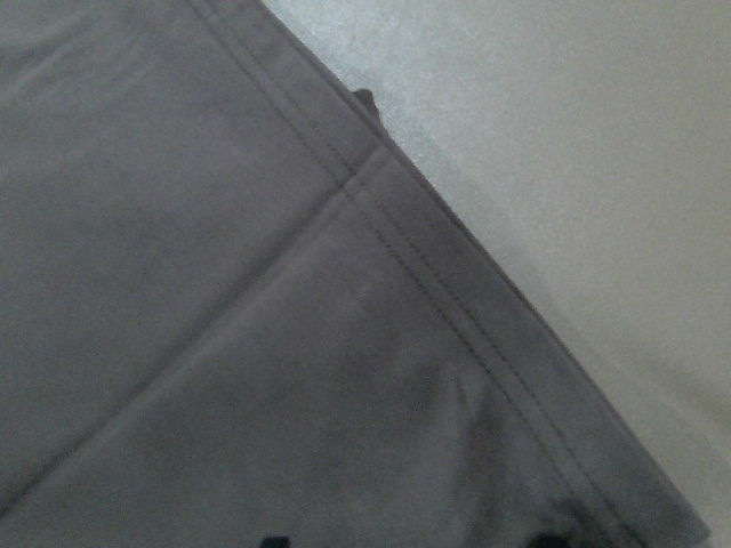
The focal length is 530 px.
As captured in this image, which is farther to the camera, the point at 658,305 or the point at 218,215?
the point at 218,215

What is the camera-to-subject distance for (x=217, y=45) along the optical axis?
0.725ft

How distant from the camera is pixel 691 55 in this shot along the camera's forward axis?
0.578 feet

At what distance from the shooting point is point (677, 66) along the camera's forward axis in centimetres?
17.6

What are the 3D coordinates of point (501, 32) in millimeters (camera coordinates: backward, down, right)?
(-195, -89, 50)

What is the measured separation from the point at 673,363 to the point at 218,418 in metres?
0.141

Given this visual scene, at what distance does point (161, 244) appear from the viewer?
19.9cm

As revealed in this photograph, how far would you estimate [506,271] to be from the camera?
0.169 m

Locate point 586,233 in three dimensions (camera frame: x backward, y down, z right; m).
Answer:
(-0.167, -0.012, 0.069)

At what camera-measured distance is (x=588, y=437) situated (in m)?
0.150

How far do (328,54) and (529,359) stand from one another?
139 mm

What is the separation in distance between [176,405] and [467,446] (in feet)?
0.321

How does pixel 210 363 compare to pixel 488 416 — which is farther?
pixel 210 363

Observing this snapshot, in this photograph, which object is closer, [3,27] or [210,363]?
[210,363]

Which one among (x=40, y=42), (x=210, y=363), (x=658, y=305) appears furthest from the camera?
(x=40, y=42)

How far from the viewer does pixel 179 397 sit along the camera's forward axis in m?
0.180

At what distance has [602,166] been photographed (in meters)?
0.172

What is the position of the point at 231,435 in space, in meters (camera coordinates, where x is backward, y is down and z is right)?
(-0.173, 0.053, -0.044)

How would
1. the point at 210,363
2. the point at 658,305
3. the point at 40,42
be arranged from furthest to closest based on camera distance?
the point at 40,42, the point at 210,363, the point at 658,305

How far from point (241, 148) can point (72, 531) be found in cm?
14.6

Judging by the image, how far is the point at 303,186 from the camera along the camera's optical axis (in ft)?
0.633

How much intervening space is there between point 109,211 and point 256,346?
0.284 feet
